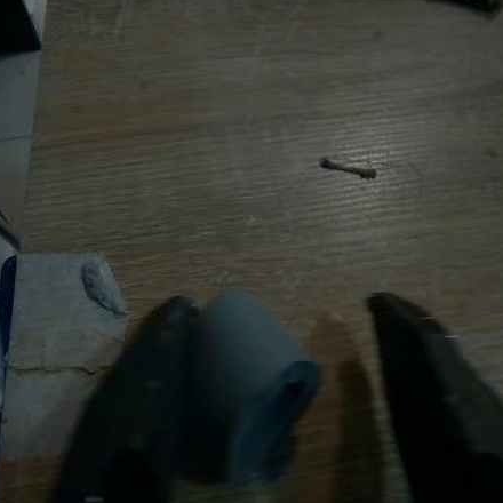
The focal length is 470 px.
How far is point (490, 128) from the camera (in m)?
0.154
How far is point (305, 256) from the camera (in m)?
0.126
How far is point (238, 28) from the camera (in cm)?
18.2
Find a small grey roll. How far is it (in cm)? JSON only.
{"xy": [255, 380], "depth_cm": 8.5}
